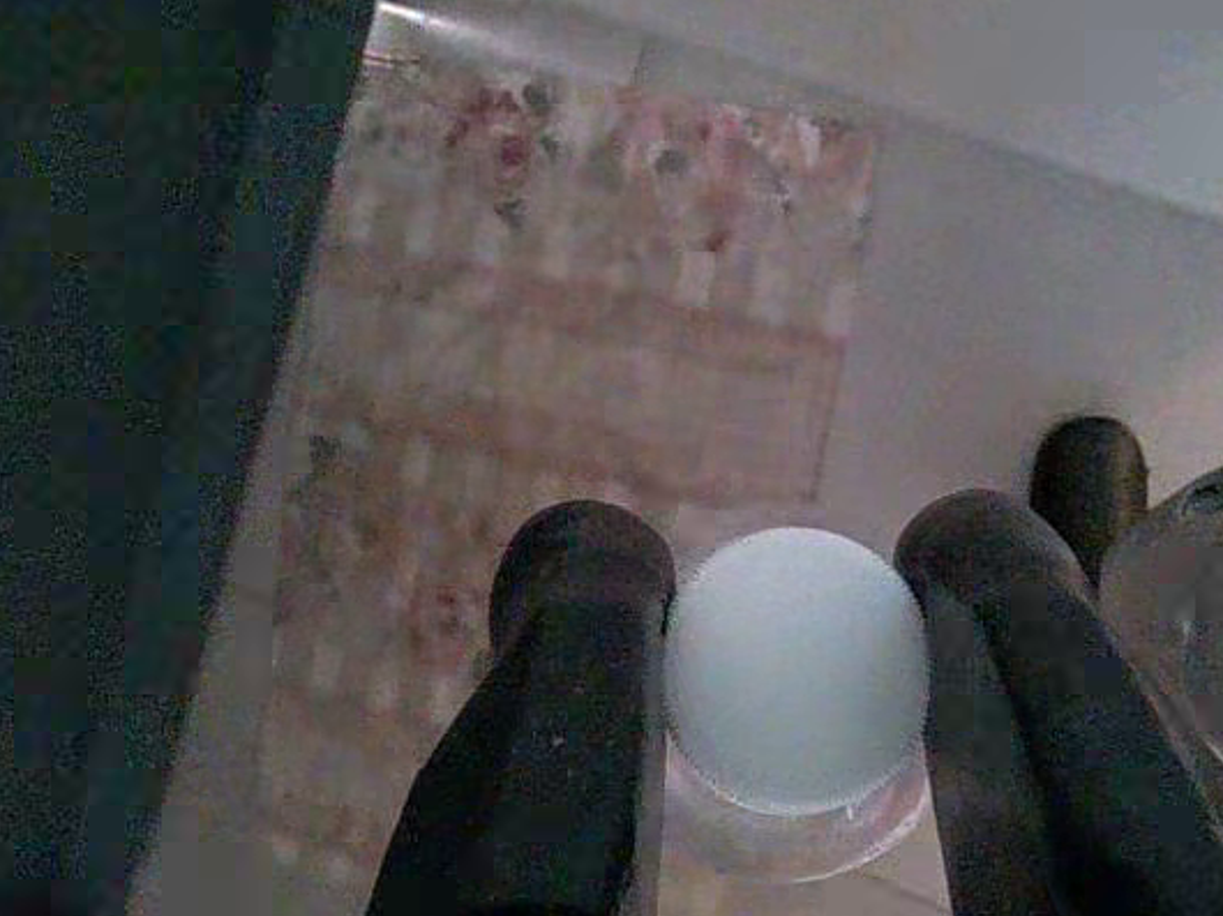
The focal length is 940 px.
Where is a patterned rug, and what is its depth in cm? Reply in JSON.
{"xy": [580, 398], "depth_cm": 66.9}
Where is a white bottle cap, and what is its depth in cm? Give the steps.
Position in the image: (797, 670)
Endpoints: (797, 529), (797, 815)
Apparent size = 815 - 529 = 286 px
Real size ≈ 2.7 cm
Distance = focal length * real size / apparent size = 940 * 2.7 / 286 = 8.9 cm
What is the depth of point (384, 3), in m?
0.663
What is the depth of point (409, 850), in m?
0.061
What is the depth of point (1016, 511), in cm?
9.4
